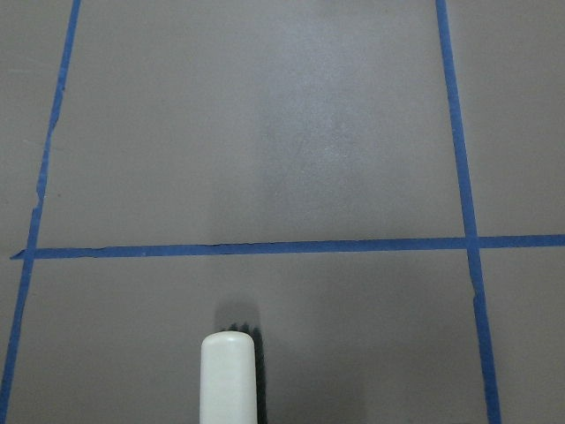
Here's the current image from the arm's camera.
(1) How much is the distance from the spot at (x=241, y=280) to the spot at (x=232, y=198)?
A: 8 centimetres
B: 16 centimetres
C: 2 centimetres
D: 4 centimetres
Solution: A
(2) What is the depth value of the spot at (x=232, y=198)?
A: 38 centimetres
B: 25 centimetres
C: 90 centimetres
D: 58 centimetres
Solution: A
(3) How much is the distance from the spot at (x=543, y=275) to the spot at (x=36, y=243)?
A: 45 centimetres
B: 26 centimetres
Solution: A
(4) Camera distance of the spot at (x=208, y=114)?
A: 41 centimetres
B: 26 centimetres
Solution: A
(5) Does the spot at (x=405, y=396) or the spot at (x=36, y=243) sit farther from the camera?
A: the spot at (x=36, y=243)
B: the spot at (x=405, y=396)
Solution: A
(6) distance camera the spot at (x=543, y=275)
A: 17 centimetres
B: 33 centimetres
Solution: B
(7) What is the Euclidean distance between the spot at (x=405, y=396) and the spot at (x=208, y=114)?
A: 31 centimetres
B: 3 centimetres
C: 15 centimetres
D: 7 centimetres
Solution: A
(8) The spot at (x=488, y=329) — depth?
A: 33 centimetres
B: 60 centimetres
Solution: A
